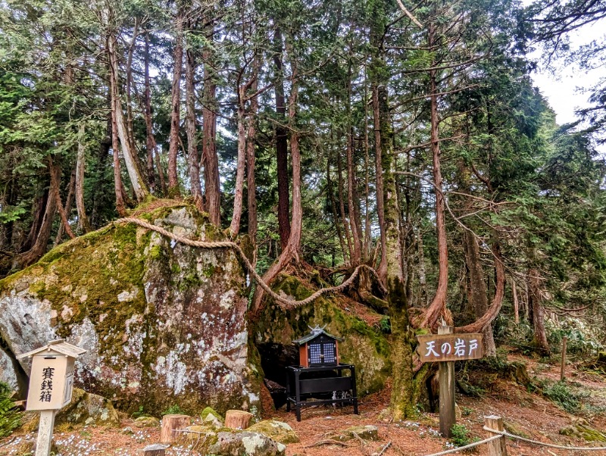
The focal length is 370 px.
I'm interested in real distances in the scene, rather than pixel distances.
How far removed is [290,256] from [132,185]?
13.3 feet

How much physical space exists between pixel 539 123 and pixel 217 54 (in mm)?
8020

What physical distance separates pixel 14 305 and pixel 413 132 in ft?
38.8

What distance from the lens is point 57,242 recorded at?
9797 millimetres

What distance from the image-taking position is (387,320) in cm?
888

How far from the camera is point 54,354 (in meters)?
3.71

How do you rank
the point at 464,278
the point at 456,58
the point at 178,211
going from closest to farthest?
the point at 178,211
the point at 456,58
the point at 464,278

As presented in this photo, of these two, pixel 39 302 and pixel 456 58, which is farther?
pixel 456 58

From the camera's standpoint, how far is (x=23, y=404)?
5.39m

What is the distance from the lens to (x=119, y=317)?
20.2 feet

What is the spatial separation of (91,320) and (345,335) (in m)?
5.13

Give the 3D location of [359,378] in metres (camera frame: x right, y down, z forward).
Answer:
(1.25, 3.32, 8.12)

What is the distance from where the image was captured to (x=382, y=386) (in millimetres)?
8203

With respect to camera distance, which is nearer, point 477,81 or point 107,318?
point 107,318

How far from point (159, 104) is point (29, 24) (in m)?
3.56

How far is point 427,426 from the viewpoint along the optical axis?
6039 mm

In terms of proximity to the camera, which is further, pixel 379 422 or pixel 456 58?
pixel 456 58

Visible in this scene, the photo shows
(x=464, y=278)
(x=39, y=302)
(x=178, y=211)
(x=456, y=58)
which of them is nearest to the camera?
(x=39, y=302)

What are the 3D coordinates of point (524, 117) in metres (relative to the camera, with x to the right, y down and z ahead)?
(5.39, -2.70, 8.94)

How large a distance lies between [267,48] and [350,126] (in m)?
3.39

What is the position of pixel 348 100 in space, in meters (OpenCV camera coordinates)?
(1.22, -3.44, 9.91)

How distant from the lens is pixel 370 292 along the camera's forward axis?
10.4 m

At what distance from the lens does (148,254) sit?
6.66 meters
